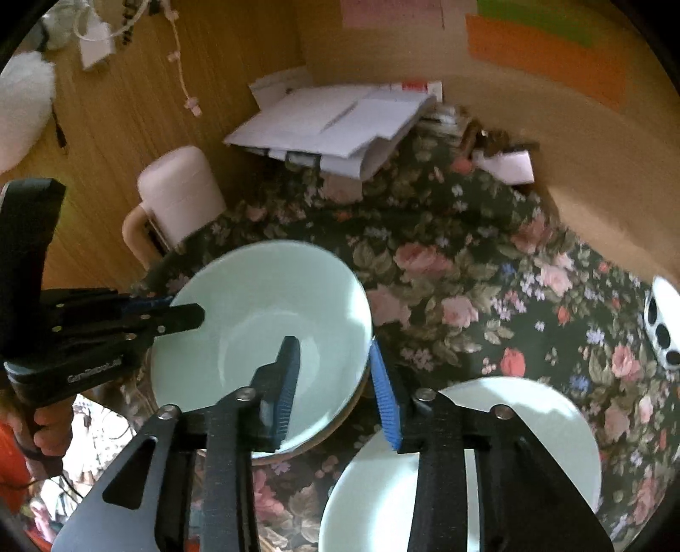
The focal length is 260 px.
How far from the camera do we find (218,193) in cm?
25.5

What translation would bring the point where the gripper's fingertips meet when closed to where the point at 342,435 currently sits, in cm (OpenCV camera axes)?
(0.5, 6.8, 2.8)

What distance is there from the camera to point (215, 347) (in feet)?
0.557

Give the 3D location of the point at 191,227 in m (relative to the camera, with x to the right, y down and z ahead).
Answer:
(-0.145, -0.055, 0.237)

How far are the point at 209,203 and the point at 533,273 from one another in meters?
0.351

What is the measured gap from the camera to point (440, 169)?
0.728ft

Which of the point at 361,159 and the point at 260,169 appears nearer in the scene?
the point at 361,159

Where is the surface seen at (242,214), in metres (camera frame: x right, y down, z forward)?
(-0.105, -0.077, 0.284)

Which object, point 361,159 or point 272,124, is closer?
point 361,159

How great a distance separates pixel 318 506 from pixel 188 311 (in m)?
0.160

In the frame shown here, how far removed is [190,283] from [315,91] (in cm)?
28.4

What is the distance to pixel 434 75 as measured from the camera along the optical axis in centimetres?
24.3

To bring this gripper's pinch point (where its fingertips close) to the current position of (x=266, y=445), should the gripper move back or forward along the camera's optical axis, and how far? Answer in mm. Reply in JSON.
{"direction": "back", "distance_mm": 70}

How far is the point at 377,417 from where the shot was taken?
0.163 metres

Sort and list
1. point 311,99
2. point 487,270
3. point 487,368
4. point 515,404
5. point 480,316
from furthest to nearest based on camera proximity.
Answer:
point 311,99 > point 487,270 > point 480,316 > point 487,368 > point 515,404

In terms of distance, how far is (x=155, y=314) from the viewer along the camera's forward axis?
0.452ft

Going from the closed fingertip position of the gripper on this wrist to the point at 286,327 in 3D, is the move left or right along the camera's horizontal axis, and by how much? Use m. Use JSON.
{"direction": "left", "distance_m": 0.034}

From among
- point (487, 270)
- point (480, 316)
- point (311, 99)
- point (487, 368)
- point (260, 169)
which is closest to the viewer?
point (487, 368)

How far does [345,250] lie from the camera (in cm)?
27.6

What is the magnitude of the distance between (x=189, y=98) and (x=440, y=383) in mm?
384

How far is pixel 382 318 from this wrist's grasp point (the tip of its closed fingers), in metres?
0.100

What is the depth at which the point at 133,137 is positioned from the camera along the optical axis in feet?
0.630

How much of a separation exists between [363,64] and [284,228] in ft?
0.894

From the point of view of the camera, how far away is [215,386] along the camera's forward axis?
155 mm

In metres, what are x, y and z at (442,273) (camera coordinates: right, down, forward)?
(0.107, -0.008, 0.242)

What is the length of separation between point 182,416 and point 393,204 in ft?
0.878

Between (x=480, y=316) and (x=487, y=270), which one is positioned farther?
(x=487, y=270)
